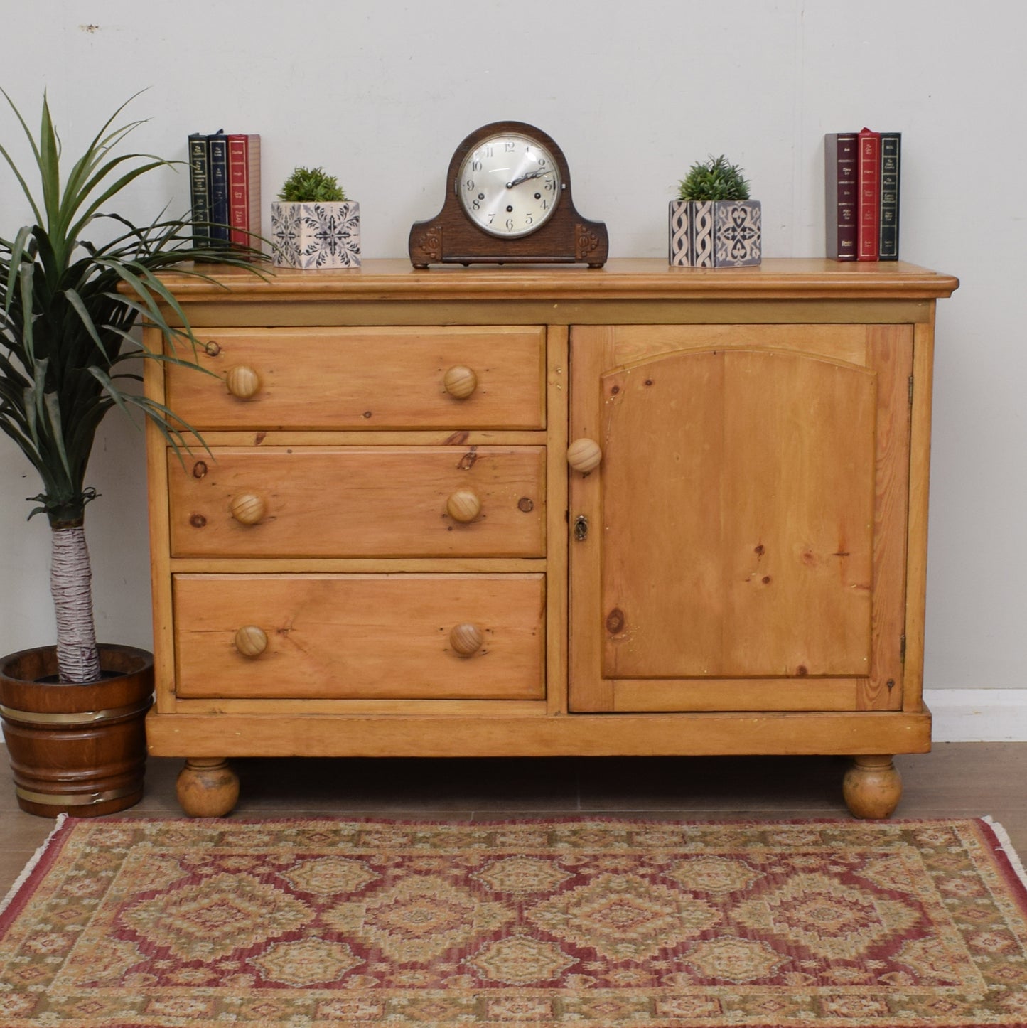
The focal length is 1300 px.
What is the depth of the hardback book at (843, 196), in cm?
227.3
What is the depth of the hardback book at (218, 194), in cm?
225.4
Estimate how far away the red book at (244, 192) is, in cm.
226.0
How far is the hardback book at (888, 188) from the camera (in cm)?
226.0
